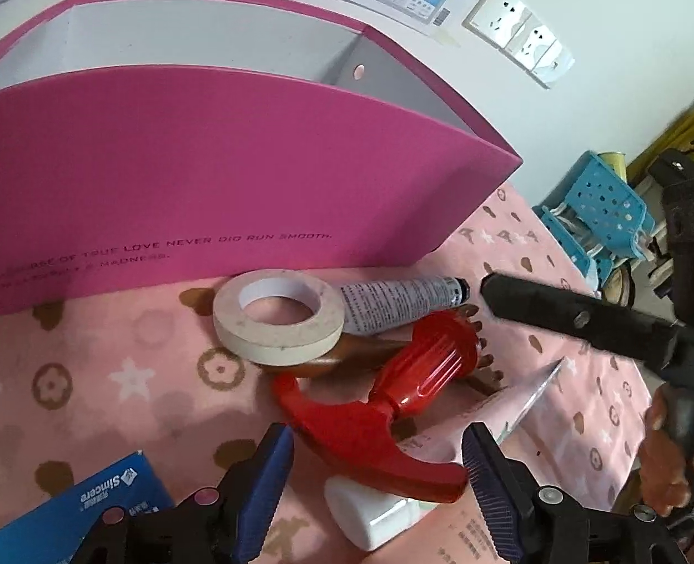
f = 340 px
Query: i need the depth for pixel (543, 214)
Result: 82.9 cm
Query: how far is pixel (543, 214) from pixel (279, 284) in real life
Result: 89.6 cm
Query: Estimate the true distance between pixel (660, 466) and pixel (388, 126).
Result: 21.2 cm
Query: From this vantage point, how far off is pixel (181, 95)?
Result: 8.3 cm
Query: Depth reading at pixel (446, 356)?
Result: 13.6 cm
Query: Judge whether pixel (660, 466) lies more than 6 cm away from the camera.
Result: yes
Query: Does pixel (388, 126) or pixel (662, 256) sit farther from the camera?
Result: pixel (662, 256)
